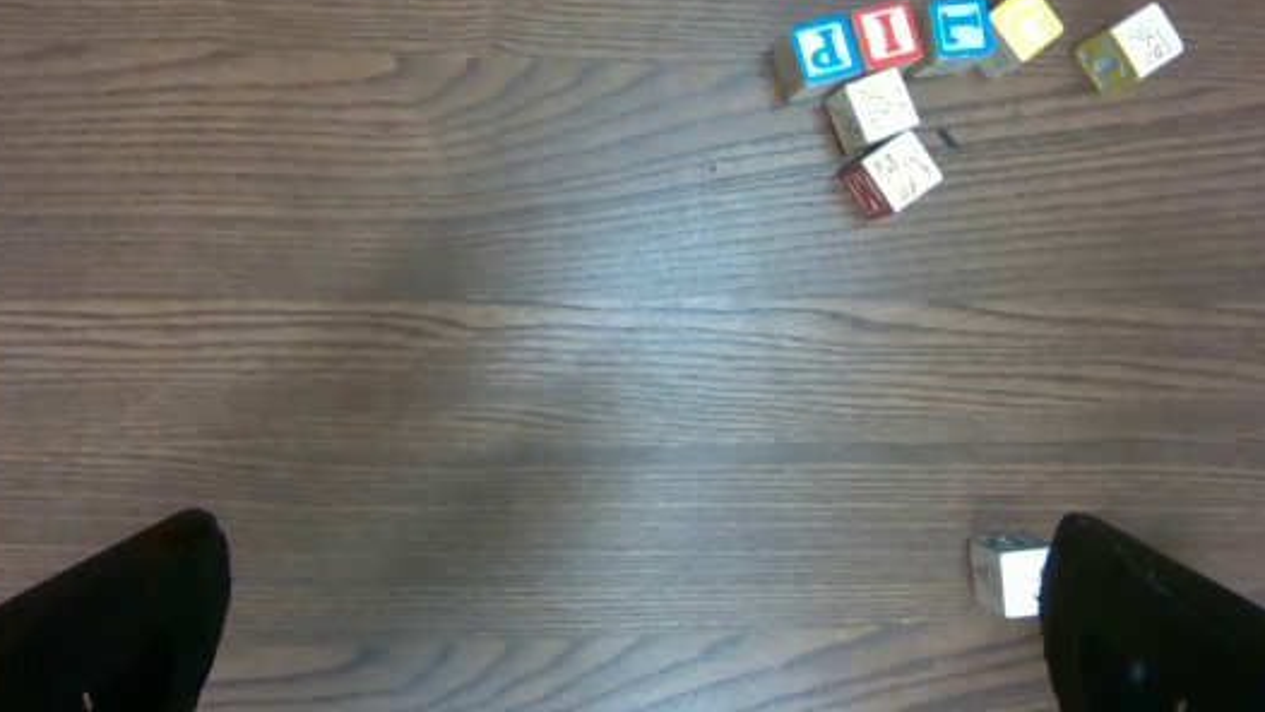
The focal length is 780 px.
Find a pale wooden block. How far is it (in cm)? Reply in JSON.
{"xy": [869, 109], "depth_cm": 37.6}
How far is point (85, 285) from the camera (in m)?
0.36
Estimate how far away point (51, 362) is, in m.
0.36
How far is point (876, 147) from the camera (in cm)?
39.1
